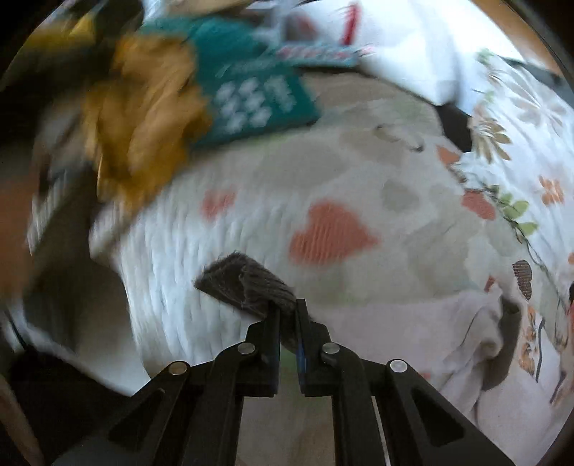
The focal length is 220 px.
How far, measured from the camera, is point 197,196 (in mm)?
234

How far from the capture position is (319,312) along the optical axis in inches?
6.74

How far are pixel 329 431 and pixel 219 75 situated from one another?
1.589ft

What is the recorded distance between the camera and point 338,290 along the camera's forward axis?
7.17 inches

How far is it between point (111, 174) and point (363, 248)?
31.1cm

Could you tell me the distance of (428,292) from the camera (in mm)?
191

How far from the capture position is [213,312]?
171 millimetres

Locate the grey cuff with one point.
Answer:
[244,283]

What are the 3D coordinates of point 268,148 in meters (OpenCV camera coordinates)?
(-0.021, -0.136, 0.287)

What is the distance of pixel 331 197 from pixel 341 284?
0.109 m

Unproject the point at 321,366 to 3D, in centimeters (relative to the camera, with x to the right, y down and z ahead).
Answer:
(1.3, 4.0, 6.4)

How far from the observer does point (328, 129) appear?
33.3 centimetres

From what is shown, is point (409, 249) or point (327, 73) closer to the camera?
point (409, 249)

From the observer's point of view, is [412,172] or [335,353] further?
[412,172]

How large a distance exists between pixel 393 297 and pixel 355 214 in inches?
3.95

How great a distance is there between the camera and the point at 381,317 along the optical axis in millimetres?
172

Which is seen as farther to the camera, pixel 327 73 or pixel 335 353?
pixel 327 73

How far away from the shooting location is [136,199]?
8.71 inches
